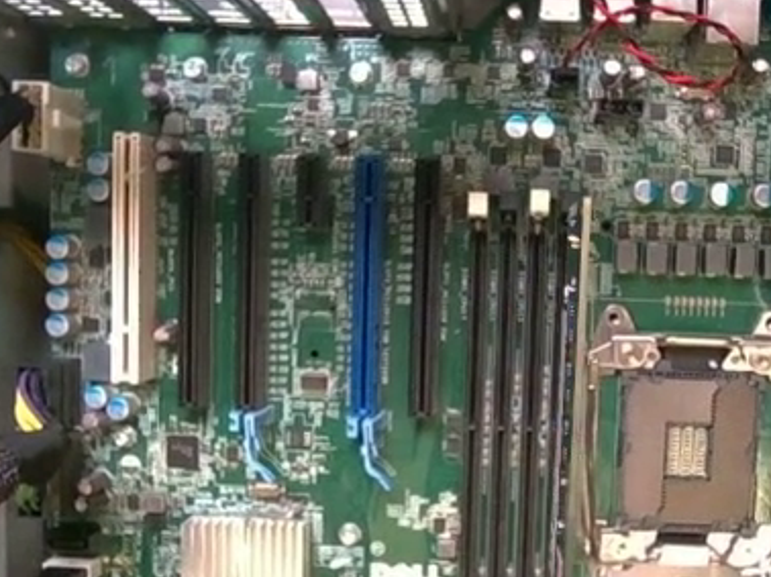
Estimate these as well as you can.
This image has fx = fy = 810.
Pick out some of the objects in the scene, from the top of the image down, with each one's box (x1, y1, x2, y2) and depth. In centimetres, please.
white expansion slot: [110, 133, 157, 383], 27.2 cm
black memory slot: [177, 151, 216, 412], 28.2 cm
black memory slot: [237, 153, 273, 408], 28.0 cm
blue expansion slot: [347, 155, 390, 489], 28.2 cm
black memory slot: [410, 157, 445, 418], 28.2 cm
black memory slot: [541, 218, 577, 550], 28.7 cm

